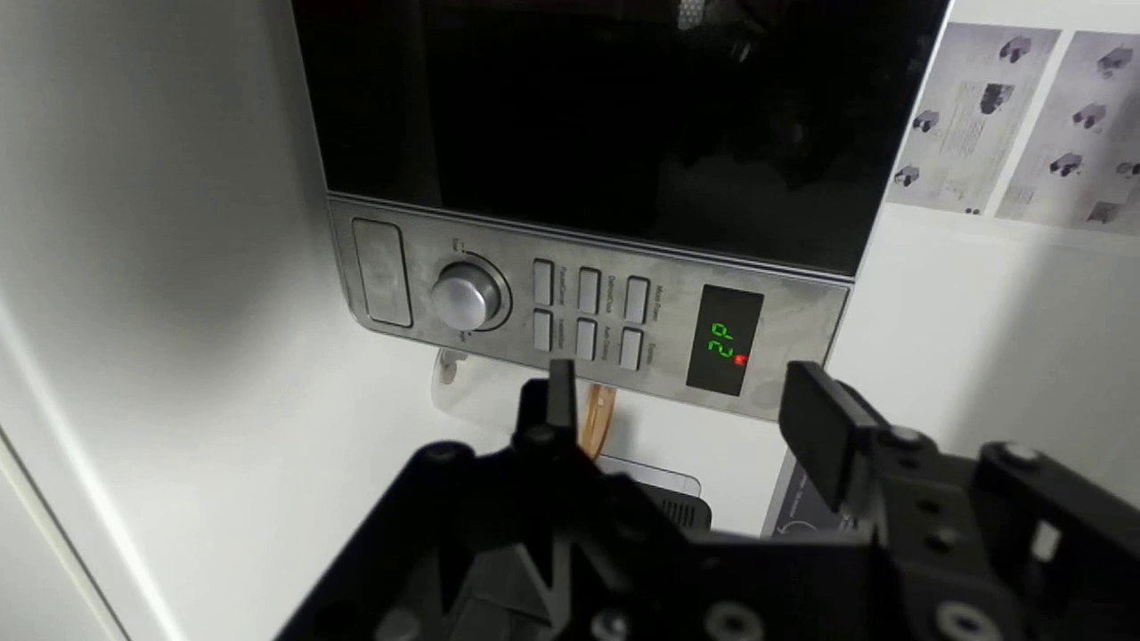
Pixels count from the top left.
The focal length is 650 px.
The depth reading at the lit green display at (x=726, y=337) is 27.6 cm.
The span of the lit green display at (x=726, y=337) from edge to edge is 2.4 cm.
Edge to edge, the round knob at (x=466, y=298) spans 3.3 cm.
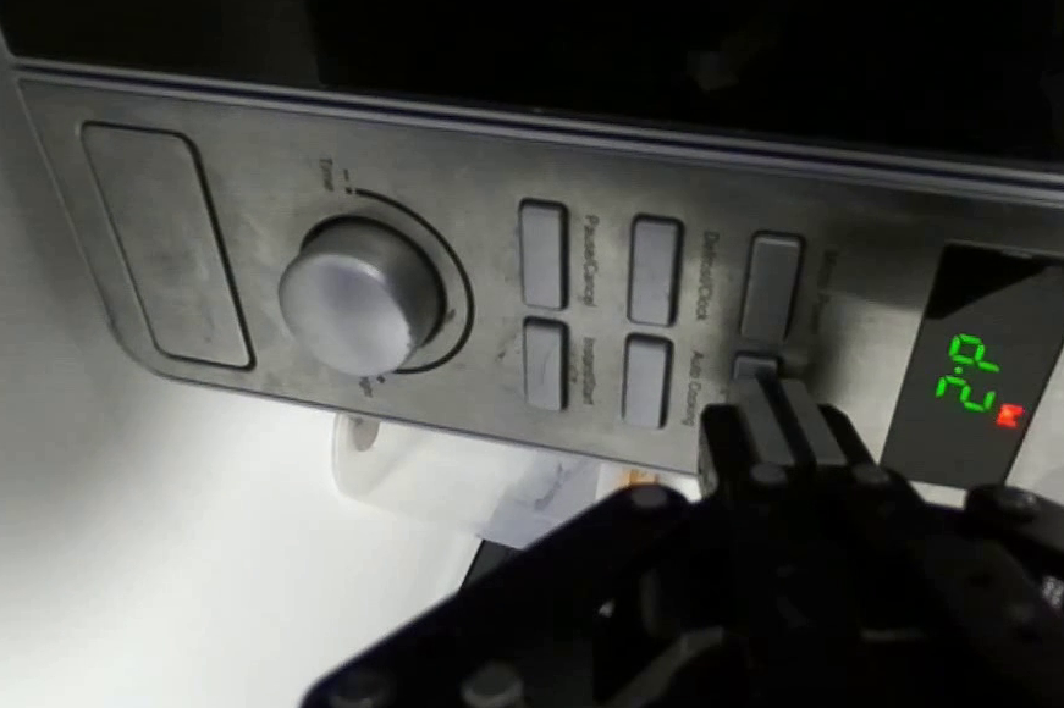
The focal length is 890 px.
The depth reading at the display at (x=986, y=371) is 15.9 cm.
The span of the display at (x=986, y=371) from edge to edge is 2.4 cm.
